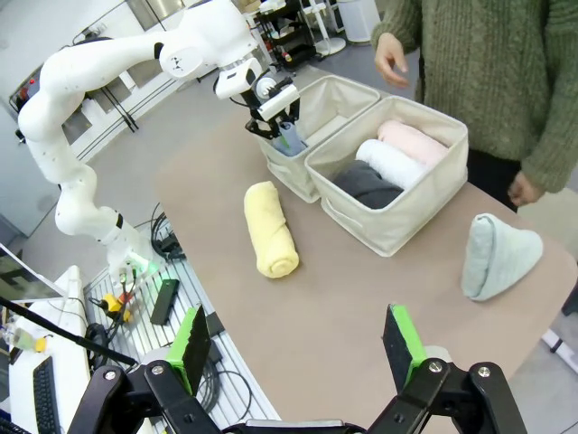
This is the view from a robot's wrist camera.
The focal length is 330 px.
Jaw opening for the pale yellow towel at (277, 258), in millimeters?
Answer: 76 millimeters.
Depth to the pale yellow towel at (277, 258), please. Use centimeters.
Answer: 62.6 centimeters.
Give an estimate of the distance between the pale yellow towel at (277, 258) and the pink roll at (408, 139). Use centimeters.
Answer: 37.7 centimeters.
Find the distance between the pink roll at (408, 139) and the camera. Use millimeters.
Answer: 665 millimeters.
